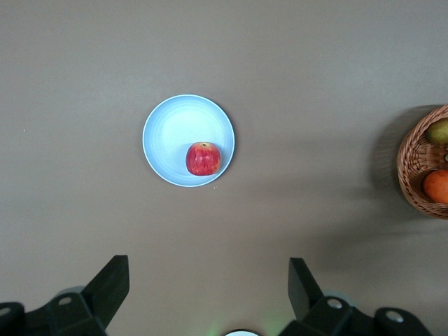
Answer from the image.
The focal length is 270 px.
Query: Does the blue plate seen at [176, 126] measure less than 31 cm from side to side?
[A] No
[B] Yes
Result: B
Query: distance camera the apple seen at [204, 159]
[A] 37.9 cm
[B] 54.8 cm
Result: B
